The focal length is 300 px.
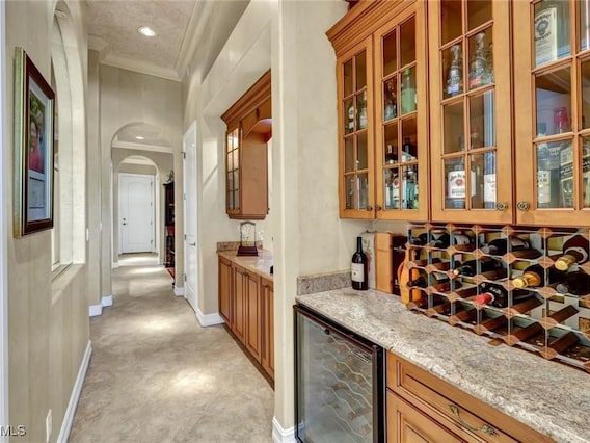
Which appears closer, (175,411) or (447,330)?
(447,330)

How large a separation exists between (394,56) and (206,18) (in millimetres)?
2774

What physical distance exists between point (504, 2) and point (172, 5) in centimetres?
348

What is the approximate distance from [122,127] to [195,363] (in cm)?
368

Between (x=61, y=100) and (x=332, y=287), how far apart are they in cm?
255

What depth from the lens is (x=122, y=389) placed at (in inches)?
93.0

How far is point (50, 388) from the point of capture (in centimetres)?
152

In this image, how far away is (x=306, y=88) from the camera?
1777 millimetres

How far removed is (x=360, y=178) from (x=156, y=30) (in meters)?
3.69

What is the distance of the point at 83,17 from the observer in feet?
9.12

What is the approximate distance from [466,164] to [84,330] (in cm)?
318

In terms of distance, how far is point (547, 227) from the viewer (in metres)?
1.09

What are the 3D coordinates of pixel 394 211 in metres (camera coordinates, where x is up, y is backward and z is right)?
(0.05, -1.51, 0.49)

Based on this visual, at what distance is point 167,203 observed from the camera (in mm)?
7999

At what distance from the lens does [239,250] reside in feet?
11.3

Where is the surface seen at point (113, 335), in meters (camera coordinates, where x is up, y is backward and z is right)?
(-1.30, -3.41, -2.07)

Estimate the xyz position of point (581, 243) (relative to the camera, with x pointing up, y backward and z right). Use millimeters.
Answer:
(-77, -1078, 982)

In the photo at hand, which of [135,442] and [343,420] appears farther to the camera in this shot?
[135,442]

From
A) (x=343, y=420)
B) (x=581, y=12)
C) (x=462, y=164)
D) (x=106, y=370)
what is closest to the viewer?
(x=581, y=12)

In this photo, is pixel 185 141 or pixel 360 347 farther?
pixel 185 141

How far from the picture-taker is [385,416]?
121cm

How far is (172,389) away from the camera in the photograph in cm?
237

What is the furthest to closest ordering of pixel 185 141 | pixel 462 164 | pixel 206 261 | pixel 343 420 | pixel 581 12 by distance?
pixel 185 141 > pixel 206 261 > pixel 343 420 > pixel 462 164 > pixel 581 12
